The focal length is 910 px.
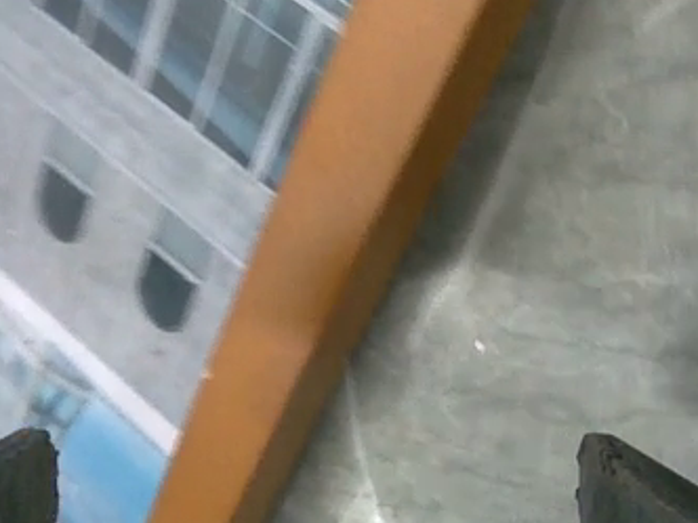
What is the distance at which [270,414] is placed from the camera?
0.182 meters

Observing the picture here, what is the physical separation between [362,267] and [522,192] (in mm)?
32

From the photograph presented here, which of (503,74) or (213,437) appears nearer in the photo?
(503,74)

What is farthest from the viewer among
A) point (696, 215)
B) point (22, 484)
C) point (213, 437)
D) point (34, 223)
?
point (34, 223)

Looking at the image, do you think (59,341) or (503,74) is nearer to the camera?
(503,74)

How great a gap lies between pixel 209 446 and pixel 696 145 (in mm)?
114

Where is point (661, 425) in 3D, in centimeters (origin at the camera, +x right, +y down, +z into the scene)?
(5.7, 3.0, 16.3)

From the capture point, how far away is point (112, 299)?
0.231 meters

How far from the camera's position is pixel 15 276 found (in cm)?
25.1

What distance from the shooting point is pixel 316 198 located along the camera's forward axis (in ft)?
0.525

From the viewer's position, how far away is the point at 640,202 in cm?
15.4

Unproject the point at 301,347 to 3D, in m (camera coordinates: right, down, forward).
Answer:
(-0.009, 0.016, 0.172)

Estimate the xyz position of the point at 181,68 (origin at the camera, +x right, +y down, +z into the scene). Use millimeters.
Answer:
(-35, -40, 195)

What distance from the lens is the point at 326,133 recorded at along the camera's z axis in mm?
155

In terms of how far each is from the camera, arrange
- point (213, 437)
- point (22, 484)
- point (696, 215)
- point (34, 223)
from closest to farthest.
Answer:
point (22, 484) → point (696, 215) → point (213, 437) → point (34, 223)

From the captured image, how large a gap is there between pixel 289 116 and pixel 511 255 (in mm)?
53

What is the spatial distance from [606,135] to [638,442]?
57 mm

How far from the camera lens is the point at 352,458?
20.8 cm

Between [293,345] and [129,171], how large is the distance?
0.068 meters

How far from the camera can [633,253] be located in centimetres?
15.7

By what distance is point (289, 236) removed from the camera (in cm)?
16.6

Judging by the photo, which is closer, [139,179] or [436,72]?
[436,72]

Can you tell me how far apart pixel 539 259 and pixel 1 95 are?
14.2 cm
